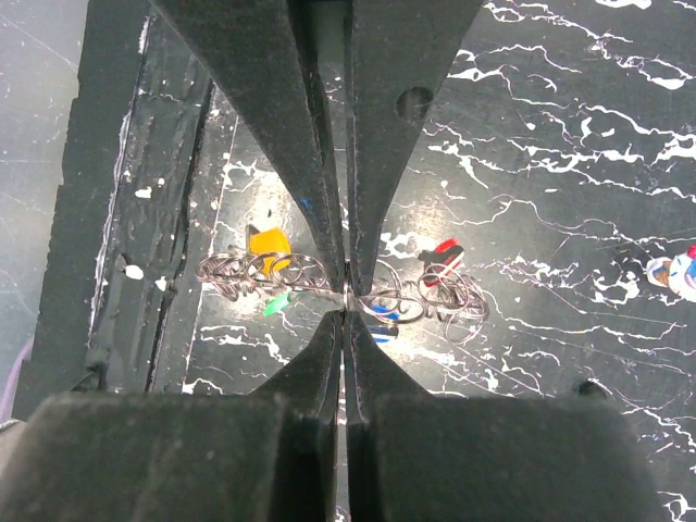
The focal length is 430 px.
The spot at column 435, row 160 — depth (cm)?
about 38.2 cm

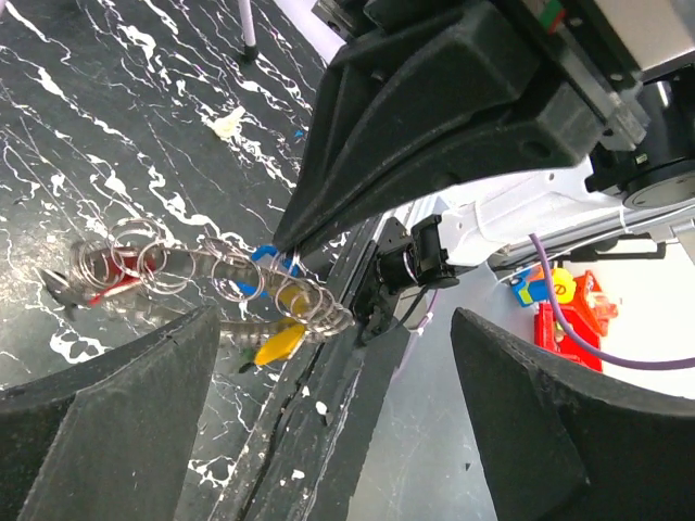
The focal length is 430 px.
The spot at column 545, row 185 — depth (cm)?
about 38.9 cm

